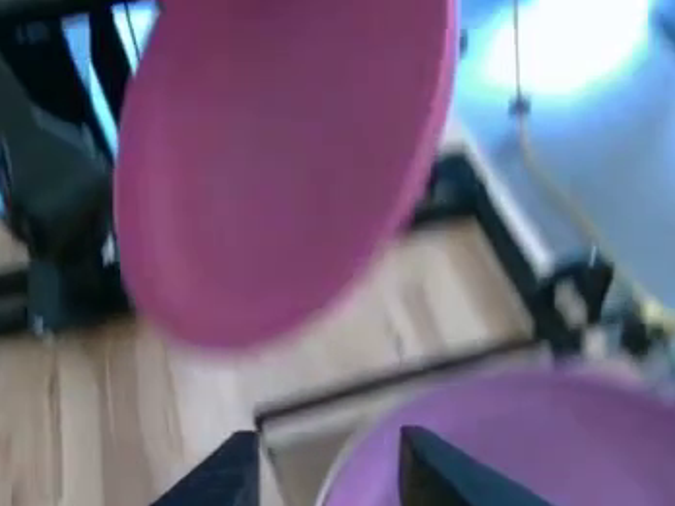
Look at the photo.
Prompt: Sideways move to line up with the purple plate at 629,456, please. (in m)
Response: 0.155 right

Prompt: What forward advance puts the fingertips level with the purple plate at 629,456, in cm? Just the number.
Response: 16.0

